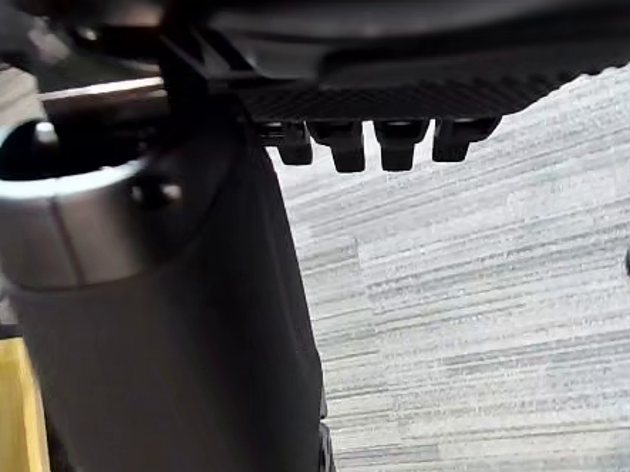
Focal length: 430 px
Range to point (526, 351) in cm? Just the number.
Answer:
53.0
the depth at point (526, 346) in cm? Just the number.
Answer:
53.0
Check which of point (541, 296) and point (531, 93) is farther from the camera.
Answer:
point (541, 296)
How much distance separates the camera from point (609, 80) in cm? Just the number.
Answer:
49.5
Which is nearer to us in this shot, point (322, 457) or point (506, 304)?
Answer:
point (322, 457)
